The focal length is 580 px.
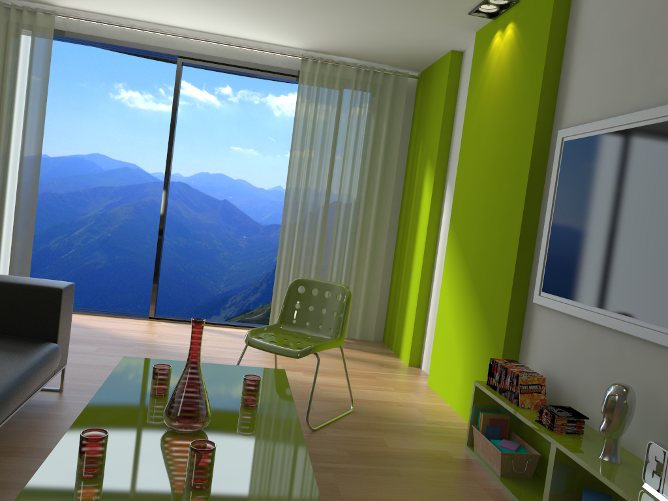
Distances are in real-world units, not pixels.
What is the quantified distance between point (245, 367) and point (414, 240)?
254 centimetres

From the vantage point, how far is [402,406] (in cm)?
377

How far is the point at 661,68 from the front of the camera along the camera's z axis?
7.89 ft

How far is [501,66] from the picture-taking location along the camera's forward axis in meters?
3.71

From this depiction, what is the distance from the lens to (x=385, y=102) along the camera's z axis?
5449mm

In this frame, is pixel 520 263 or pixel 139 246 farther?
pixel 139 246

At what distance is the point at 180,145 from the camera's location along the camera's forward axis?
36.8 ft

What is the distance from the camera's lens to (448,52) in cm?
479

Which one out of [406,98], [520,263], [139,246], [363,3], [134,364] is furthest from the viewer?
[139,246]

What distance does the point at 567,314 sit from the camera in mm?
2805

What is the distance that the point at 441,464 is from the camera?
9.56 feet

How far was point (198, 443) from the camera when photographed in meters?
1.70

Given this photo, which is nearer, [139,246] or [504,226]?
[504,226]

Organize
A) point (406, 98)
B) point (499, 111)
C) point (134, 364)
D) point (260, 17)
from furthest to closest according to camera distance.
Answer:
point (406, 98), point (260, 17), point (499, 111), point (134, 364)

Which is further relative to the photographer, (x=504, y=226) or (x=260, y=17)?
(x=260, y=17)

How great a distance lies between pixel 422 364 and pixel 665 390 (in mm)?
2737

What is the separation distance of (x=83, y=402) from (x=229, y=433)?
1449mm

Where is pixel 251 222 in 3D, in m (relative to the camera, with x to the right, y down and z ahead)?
(-1.65, -0.57, 11.56)

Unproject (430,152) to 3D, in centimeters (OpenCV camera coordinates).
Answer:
(82, -84, 496)

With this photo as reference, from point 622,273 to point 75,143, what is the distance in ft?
33.5

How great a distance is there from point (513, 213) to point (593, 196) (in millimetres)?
653

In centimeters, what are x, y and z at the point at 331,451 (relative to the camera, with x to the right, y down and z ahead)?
(-1, 101, 289)

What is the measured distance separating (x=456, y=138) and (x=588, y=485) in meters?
2.94
